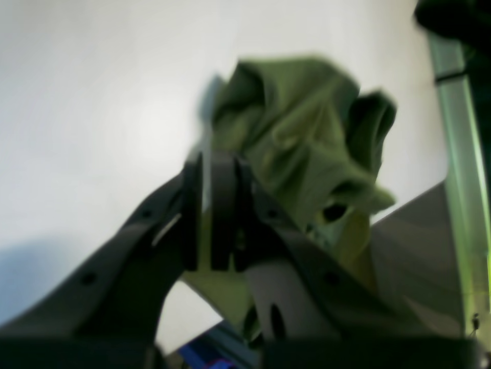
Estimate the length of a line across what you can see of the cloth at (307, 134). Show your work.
Physical size ~ 13.2 cm
Endpoints: (233, 74), (392, 204)
Size in pixels = sqrt((392 - 233)**2 + (204 - 74)**2) = 205 px
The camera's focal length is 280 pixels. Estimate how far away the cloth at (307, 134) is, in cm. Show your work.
Depth = focal length * physical size / size in pixels = 280 * 13.2 / 205 = 18.0 cm
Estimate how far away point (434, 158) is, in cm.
50.2
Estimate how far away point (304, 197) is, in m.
0.17
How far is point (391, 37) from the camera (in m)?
0.41
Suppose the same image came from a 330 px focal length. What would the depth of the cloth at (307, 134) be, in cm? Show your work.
Depth = focal length * physical size / size in pixels = 330 * 13.2 / 205 = 21.2 cm
